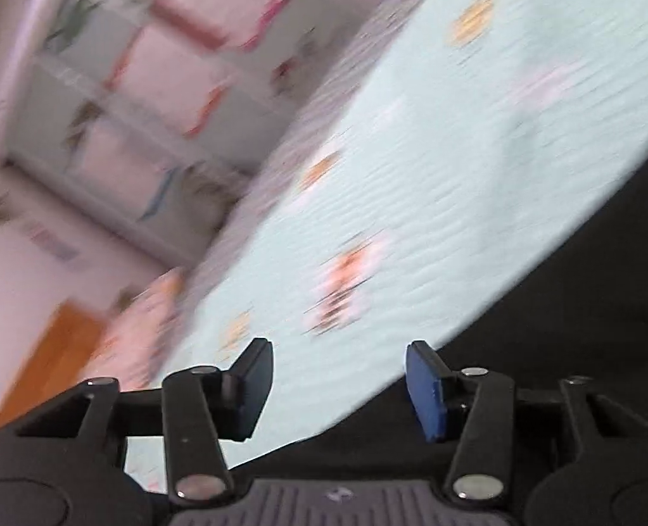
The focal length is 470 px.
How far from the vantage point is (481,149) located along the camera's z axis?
0.37 meters

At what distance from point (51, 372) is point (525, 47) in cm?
229.2

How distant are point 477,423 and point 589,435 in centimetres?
1.9

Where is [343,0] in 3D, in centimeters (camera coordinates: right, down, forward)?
(9.6, -144.1, 232.2)

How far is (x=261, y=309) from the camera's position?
28.72 inches

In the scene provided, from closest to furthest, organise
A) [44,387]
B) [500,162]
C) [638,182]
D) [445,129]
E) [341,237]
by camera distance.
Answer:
[638,182] < [500,162] < [445,129] < [341,237] < [44,387]

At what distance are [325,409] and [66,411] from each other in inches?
12.76

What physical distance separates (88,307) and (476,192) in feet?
9.00

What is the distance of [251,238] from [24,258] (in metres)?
2.10

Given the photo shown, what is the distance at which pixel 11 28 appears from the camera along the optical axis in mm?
2211

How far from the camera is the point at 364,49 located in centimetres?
127.5

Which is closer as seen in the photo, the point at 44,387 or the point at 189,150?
the point at 44,387

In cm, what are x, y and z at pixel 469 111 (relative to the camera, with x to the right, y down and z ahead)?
(14.0, -14.5, 42.3)

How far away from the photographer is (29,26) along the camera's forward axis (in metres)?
2.22

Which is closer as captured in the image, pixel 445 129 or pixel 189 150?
pixel 445 129

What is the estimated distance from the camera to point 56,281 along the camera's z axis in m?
2.54

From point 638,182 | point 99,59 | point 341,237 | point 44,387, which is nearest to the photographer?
point 638,182

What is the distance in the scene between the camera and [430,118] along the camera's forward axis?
1.659ft

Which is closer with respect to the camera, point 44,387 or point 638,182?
point 638,182

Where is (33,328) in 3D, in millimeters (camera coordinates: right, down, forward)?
(-1580, 375, 2206)

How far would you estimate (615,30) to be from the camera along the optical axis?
0.26 m

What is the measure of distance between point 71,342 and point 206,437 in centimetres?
246.5

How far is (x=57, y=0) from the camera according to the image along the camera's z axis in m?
2.24
